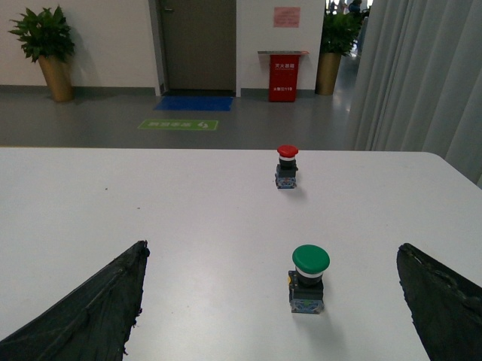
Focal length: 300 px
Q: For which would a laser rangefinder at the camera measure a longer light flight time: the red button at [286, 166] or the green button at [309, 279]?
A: The red button.
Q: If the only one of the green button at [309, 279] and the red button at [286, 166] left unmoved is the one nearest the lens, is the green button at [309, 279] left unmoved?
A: Yes.
